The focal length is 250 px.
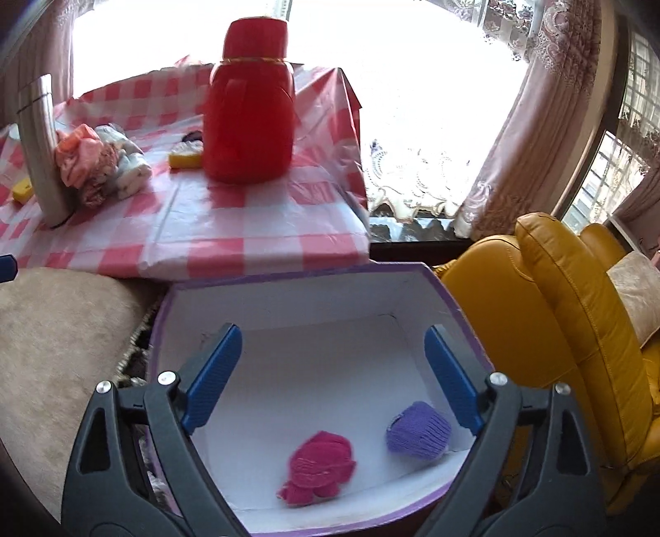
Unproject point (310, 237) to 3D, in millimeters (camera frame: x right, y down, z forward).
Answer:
(-24, -21, 262)

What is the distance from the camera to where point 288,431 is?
9.25 inches

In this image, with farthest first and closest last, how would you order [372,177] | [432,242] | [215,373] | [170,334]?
1. [432,242]
2. [372,177]
3. [170,334]
4. [215,373]

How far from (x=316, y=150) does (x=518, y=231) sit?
40.8 centimetres

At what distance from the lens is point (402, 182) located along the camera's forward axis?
1.006 meters

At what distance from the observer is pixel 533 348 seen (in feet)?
1.149

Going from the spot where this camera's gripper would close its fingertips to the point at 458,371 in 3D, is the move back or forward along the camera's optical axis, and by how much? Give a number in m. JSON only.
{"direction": "back", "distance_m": 0.052}

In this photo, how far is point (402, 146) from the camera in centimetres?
87.2

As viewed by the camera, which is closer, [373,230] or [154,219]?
[154,219]

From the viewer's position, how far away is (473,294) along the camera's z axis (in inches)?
20.46

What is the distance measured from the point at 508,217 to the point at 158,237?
4.402ft

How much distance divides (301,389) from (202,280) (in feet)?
0.565

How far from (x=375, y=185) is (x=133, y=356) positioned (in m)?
0.987

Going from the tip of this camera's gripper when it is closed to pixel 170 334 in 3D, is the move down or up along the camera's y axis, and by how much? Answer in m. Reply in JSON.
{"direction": "down", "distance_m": 0.040}

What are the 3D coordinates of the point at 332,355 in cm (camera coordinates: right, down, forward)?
(-0.1, 13.0, 31.8)

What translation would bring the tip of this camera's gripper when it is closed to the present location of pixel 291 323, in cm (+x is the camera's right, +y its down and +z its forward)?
(-5.9, 5.2, 20.2)

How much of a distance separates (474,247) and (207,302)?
1.886ft

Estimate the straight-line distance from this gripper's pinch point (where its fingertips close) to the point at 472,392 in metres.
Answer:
0.078

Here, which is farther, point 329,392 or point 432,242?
point 432,242

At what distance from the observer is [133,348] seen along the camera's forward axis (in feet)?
0.535

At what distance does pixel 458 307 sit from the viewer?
0.265 metres

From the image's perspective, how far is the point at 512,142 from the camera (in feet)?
2.541

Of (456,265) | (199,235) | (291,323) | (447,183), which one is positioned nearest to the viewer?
(199,235)

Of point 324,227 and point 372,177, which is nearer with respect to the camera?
point 324,227

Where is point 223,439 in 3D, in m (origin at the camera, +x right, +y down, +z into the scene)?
(-0.122, 0.200, 0.207)

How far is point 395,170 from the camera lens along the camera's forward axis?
962 mm

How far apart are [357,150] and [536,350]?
482mm
